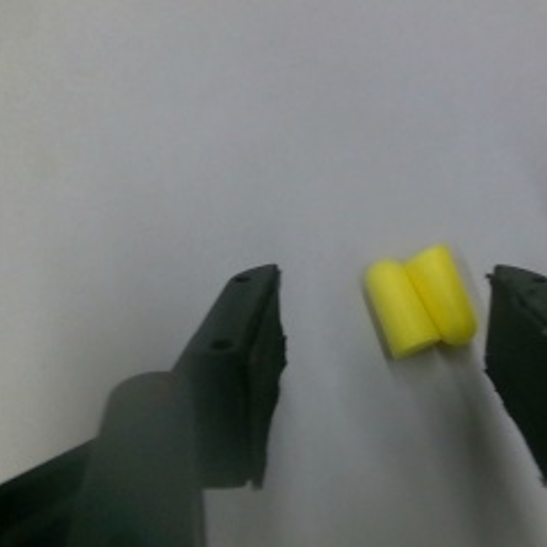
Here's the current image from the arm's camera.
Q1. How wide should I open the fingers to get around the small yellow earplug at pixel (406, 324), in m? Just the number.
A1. 0.011

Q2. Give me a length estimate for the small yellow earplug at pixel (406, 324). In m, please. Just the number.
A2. 0.024

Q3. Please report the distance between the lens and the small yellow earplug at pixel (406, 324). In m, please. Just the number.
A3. 0.121

